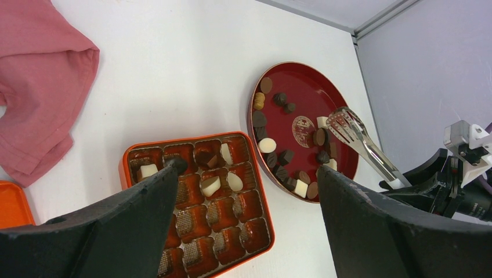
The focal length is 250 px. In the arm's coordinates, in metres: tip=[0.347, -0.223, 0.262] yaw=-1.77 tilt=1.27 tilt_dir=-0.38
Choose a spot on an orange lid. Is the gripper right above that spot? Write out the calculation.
Orange lid: at (15, 216)
Spot straight below the gripper: (156, 204)
Gap right in the image ≈ -0.145 m
Gap up in the image ≈ -0.020 m
Image right, in the arm's axes = (cos(yaw), sin(yaw)) = (cos(-1.77), sin(-1.77)) = (-0.198, -0.980)
Image up, in the arm's axes = (-sin(yaw), cos(yaw)) = (0.980, -0.198)
Move = gap right × image right + gap up × image up = -0.145 × (-0.198, -0.980) + (-0.020) × (0.980, -0.198) = (0.009, 0.146) m
Target = tip + move = (0.347, -0.223) + (0.009, 0.146) = (0.356, -0.077) m
Length of the move = √(0.009² + 0.146²) = 0.146 m
Lined up (within 0.02 m)? 0.146 ≥ 0.02, so no
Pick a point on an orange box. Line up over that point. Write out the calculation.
Orange box: at (221, 229)
Spot straight below the gripper: (156, 204)
Gap right in the image ≈ 0.085 m
Gap up in the image ≈ -0.033 m
Image right, in the arm's axes = (cos(yaw), sin(yaw)) = (cos(-1.77), sin(-1.77)) = (-0.198, -0.980)
Image up, in the arm's axes = (-sin(yaw), cos(yaw)) = (0.980, -0.198)
Move = gap right × image right + gap up × image up = 0.085 × (-0.198, -0.980) + (-0.033) × (0.980, -0.198) = (-0.049, -0.077) m
Target = tip + move = (0.347, -0.223) + (-0.049, -0.077) = (0.298, -0.300) m
Length of the move = √((-0.049)² + (-0.077)²) = 0.091 m
Already lined up (within 0.02 m)? 0.091 ≥ 0.02, so no
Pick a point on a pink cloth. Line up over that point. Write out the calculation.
Pink cloth: at (48, 54)
Spot straight below the gripper: (156, 204)
Gap right in the image ≈ -0.149 m
Gap up in the image ≈ 0.157 m
Image right, in the arm's axes = (cos(yaw), sin(yaw)) = (cos(-1.77), sin(-1.77)) = (-0.198, -0.980)
Image up, in the arm's axes = (-sin(yaw), cos(yaw)) = (0.980, -0.198)
Move = gap right × image right + gap up × image up = -0.149 × (-0.198, -0.980) + 0.157 × (0.980, -0.198) = (0.183, 0.115) m
Target = tip + move = (0.347, -0.223) + (0.183, 0.115) = (0.530, -0.108) m
Length of the move = √(0.183² + 0.115²) = 0.216 m
Already lined up (within 0.02 m)? 0.216 ≥ 0.02, so no
